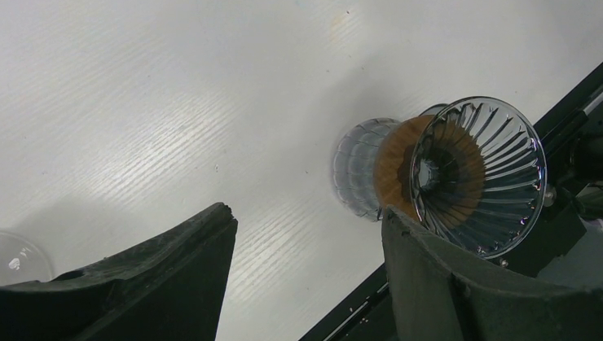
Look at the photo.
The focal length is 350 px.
Comparing how far the surface at (1, 50) and the surface at (529, 216) are from the camera, the farther is the surface at (1, 50).
The camera sees the surface at (248, 316) at a depth of 36.0 cm.
A string stretched from the surface at (1, 50) to the surface at (125, 320) would measure 34.8 cm.
The camera is separated from the surface at (402, 229) by 11.1 cm.
The distance separating the surface at (77, 281) and the surface at (442, 24) is roughly 43.8 cm.
The distance from the camera to the surface at (77, 281) is 6.9 cm.
